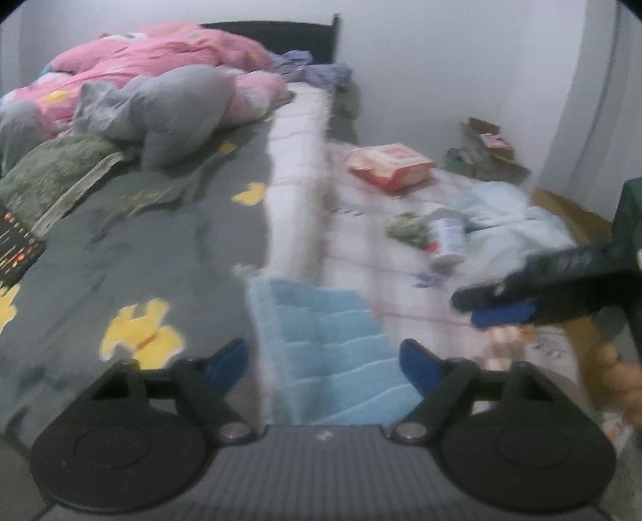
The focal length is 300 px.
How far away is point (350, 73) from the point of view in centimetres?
157.2

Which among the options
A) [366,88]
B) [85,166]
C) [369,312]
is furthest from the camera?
[366,88]

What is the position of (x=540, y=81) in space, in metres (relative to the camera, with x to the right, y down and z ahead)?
(1.370, -1.196, 1.212)

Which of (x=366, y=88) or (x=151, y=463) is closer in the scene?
(x=151, y=463)

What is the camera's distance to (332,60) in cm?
156.8

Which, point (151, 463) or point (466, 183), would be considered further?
point (466, 183)

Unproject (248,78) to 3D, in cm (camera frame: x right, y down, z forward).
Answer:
(-23.7, -62.0, 79.7)

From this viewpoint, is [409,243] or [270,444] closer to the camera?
[270,444]

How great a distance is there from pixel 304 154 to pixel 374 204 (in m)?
0.15

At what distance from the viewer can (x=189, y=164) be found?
1.504ft

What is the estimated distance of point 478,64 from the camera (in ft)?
4.79

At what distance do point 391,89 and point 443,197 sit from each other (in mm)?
1567

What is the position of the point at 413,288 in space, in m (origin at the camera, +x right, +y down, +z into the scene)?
(0.112, 0.021, 0.356)

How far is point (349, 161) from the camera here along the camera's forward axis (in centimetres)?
56.6

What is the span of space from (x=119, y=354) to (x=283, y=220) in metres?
0.21

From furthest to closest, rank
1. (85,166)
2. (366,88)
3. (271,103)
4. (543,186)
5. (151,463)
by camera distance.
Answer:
(366,88) > (543,186) > (271,103) > (85,166) > (151,463)

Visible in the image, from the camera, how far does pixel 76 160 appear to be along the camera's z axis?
1.153 feet

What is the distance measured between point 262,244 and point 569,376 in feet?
1.34

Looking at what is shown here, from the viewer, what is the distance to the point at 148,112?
0.37 meters

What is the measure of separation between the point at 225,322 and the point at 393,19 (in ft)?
6.81

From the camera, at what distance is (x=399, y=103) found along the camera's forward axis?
1.76m

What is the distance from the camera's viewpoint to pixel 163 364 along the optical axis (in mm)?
170

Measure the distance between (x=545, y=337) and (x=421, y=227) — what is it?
0.787 feet
